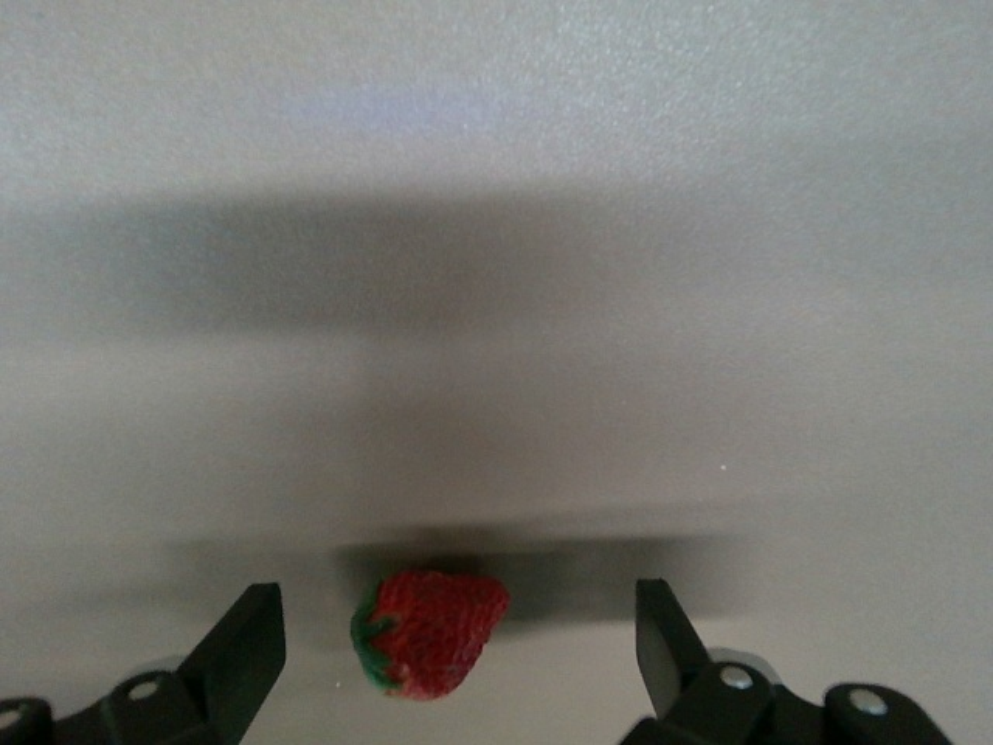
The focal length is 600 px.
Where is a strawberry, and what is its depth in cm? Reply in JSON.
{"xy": [422, 627], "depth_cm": 14.8}
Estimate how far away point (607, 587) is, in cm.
16.6
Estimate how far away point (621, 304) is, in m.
0.138
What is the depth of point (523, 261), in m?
0.134
